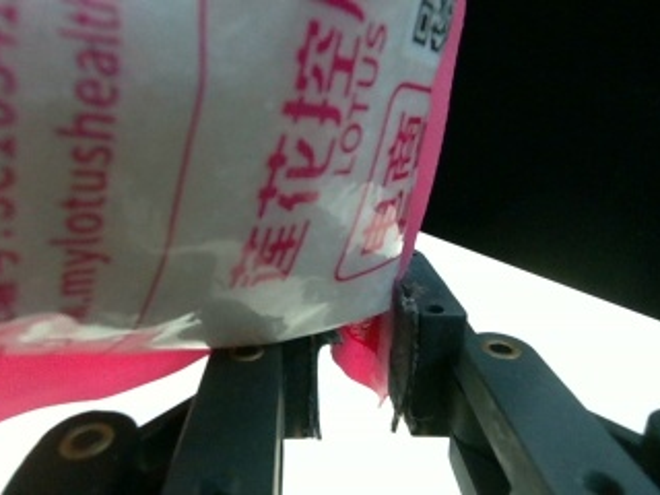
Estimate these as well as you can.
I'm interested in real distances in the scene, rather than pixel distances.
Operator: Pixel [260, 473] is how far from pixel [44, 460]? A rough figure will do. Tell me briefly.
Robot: Roughly 1 inch.
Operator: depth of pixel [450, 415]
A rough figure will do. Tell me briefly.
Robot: Close to 3 inches.
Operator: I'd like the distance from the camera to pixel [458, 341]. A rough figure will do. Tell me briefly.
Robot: That's 3 inches.
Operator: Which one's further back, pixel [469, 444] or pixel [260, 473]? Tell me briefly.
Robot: Pixel [469, 444] is further.
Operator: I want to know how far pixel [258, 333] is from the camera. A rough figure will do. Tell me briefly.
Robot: Pixel [258, 333] sits about 3 inches away.
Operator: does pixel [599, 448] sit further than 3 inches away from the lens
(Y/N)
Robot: N.
